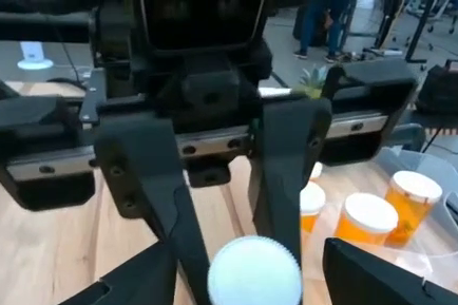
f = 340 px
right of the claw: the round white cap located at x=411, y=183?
yep
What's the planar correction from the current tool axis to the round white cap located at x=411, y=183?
right 7.0 in, down 2.2 in
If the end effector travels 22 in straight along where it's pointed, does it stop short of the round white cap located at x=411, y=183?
nope
